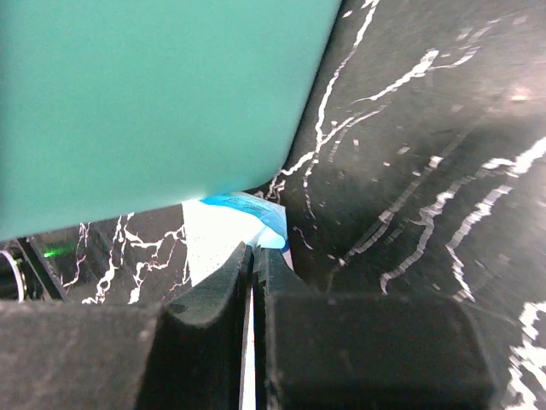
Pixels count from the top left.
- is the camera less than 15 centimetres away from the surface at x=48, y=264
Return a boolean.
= False
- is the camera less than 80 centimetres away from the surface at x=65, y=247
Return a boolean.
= True
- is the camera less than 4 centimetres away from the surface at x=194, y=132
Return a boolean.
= False
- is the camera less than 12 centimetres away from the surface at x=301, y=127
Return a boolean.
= False
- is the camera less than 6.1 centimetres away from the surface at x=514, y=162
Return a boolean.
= False
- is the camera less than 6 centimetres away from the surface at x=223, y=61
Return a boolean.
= False
